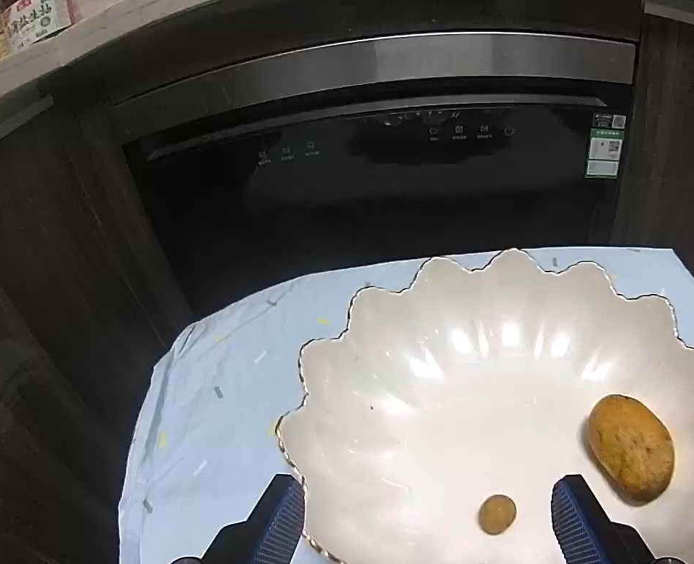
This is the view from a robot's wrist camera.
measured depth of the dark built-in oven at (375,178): 499 mm
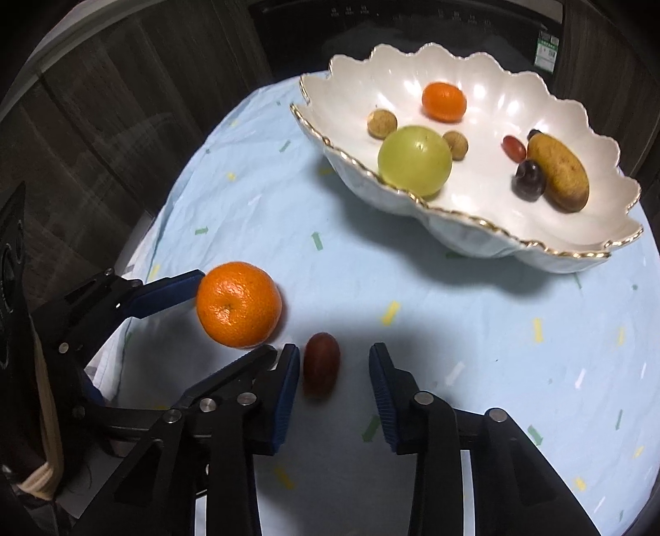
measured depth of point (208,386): 88 mm
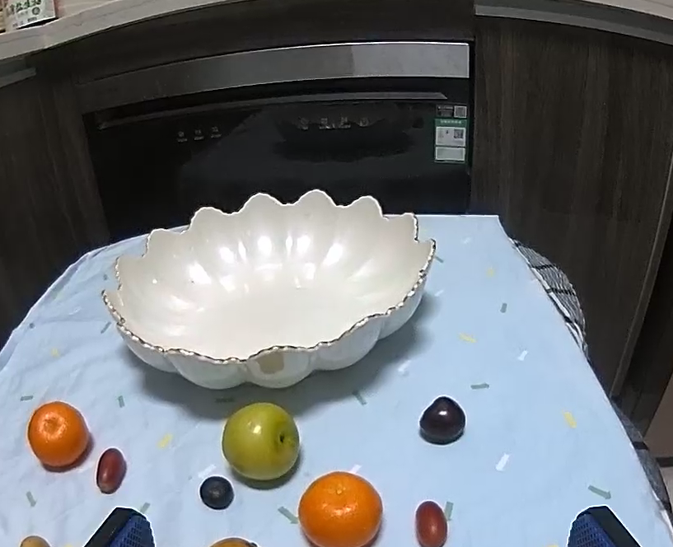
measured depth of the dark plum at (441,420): 308 mm
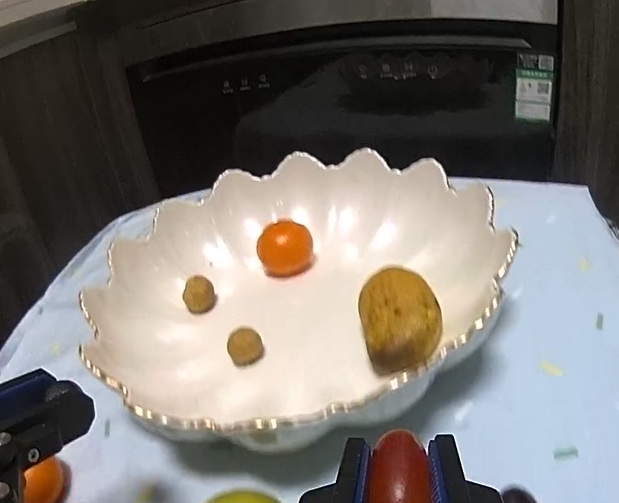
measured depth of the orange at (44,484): 213 mm
